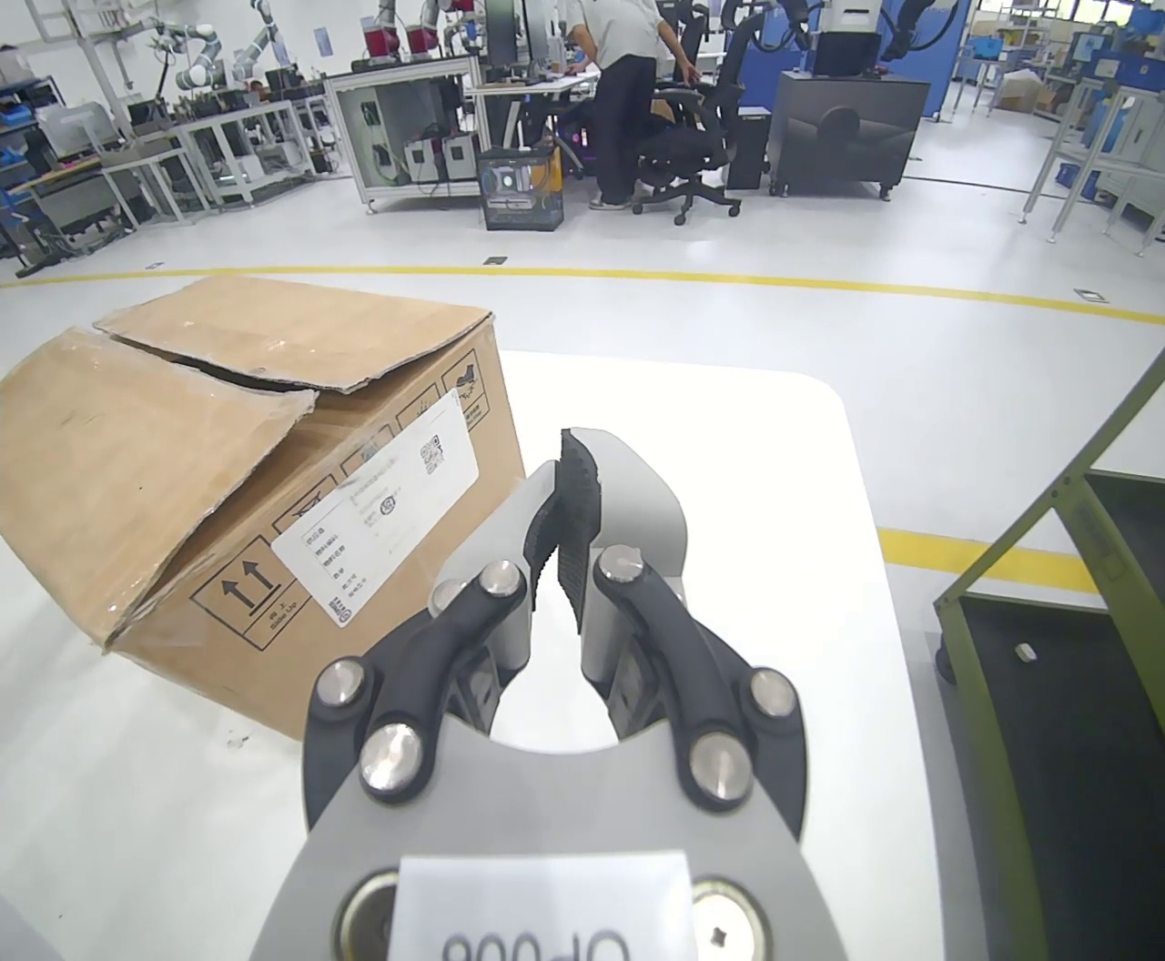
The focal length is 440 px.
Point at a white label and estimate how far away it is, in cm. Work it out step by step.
Position in the image: (377, 511)
Opposite edges: (305, 587), (471, 442)
Size in the image = √((471 − 305)² + (587 − 442)²) = 220 px
Actual size ≈ 12.0 cm
Distance = focal length × actual size / size in the image = 440 × 12.0 / 220 = 24.0 cm
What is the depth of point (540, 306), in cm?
196.5
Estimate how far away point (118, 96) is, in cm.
358.4
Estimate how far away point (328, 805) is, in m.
0.052
